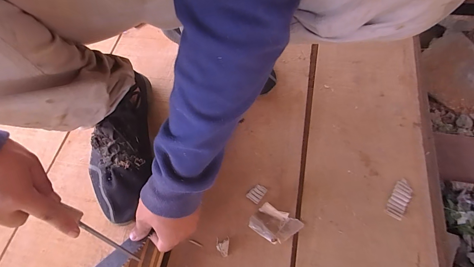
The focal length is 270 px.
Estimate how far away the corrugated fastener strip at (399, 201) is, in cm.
42.4
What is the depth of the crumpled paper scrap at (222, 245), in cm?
41.6
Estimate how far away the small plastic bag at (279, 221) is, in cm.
41.6
